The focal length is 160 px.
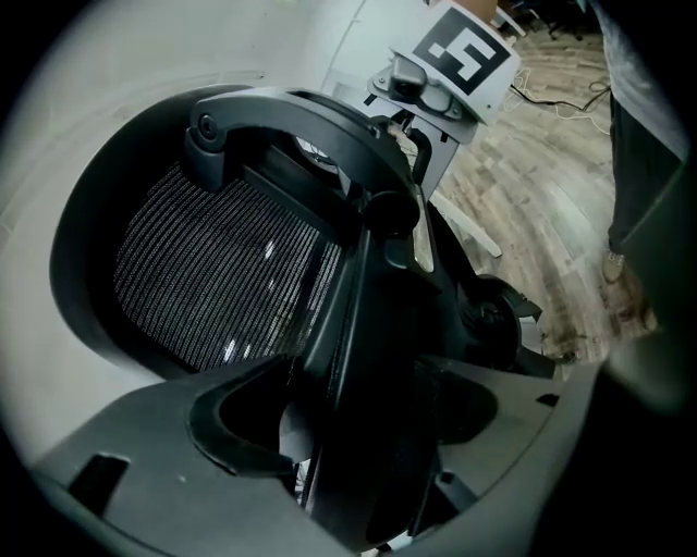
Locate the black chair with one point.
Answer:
(218, 272)

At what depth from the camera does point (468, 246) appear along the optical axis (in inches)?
57.49

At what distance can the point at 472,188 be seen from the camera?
1.585 m

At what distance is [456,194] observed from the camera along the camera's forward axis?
182.5 cm
